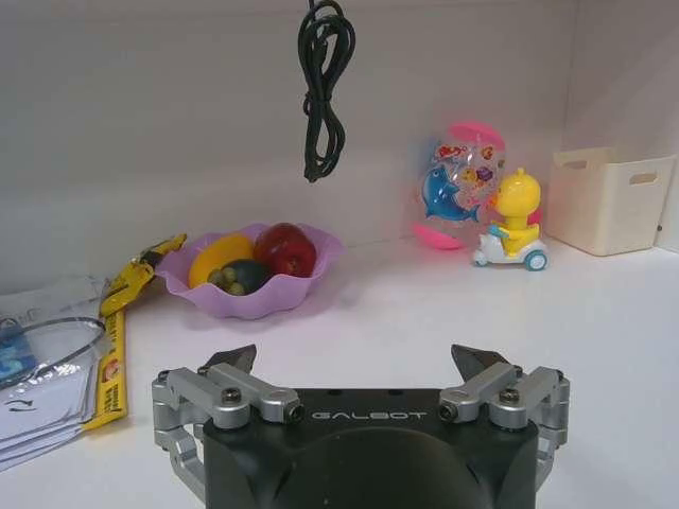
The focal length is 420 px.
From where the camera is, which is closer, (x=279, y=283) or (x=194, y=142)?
(x=279, y=283)

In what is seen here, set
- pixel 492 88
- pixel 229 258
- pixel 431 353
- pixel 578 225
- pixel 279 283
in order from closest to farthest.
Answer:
1. pixel 431 353
2. pixel 279 283
3. pixel 229 258
4. pixel 578 225
5. pixel 492 88

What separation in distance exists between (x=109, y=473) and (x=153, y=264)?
248 mm

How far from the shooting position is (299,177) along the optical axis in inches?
23.22

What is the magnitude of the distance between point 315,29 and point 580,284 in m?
0.402

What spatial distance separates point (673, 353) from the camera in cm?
35.0

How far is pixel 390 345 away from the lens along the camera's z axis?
0.393 meters

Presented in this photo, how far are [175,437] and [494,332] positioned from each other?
0.318 meters

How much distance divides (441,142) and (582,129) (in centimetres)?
24.1

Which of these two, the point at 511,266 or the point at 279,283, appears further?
the point at 511,266

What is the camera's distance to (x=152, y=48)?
1.613ft

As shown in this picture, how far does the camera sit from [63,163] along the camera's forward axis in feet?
1.675

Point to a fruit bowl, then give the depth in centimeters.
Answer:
(249, 274), 44.1 centimeters

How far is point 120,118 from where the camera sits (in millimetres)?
509

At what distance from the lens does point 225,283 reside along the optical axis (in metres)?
0.434

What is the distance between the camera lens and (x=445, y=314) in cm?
43.7

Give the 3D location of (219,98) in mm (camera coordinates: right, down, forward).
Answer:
(-147, -205, 528)

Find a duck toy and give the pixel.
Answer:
[511,223]

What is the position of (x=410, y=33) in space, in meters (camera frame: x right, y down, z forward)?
(0.103, -0.305, 0.559)
